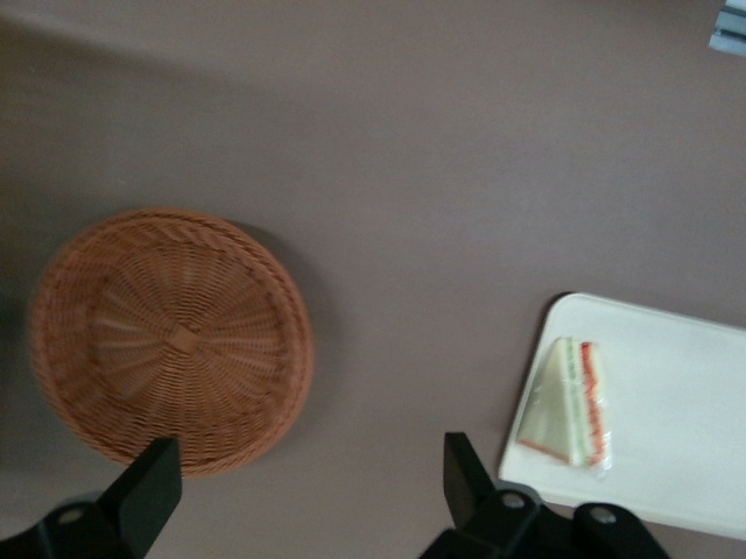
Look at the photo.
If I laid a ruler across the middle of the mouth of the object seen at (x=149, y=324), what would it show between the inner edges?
0.27 meters
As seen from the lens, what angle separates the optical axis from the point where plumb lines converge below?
9 deg
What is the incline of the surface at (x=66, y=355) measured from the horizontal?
58 deg
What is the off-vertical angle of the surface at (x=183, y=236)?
32 deg
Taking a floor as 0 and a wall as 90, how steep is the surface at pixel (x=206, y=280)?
1 deg
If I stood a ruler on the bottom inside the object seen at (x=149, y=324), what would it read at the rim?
0.05 meters
